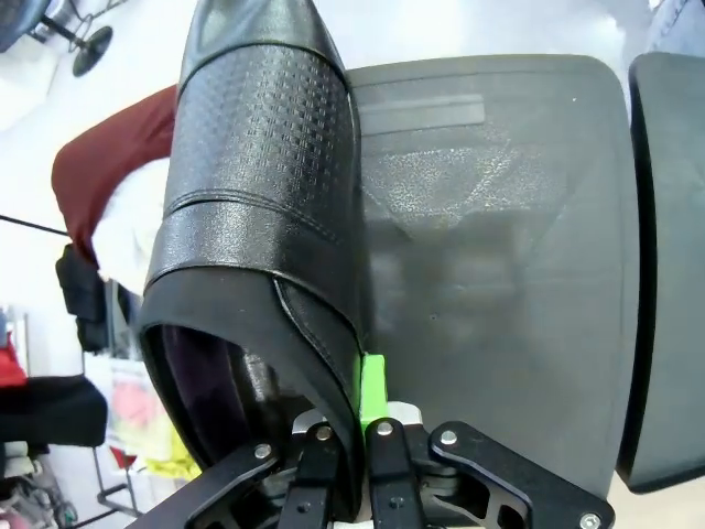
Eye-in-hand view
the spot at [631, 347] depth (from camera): 16.9 cm.
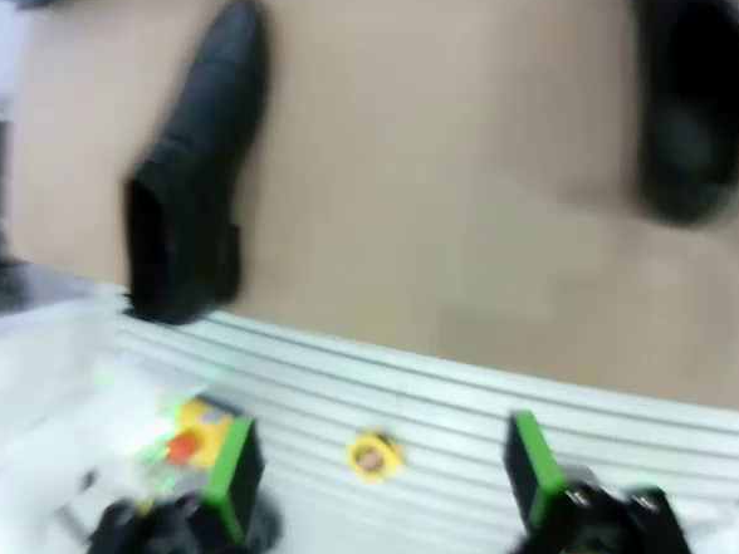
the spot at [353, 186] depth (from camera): 33.3 cm.
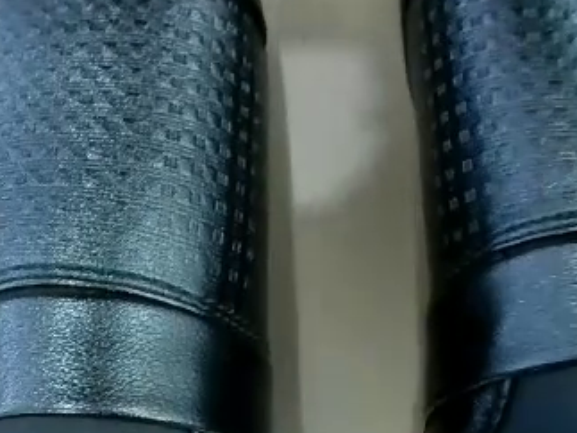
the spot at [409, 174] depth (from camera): 18.3 cm.
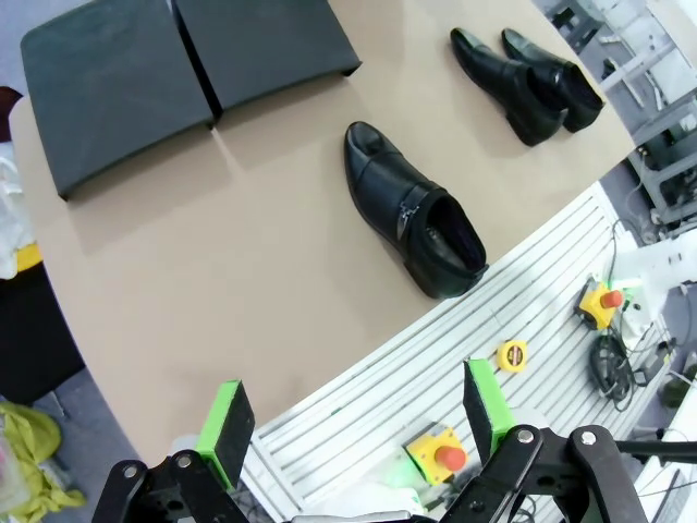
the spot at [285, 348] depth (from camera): 46.7 cm.
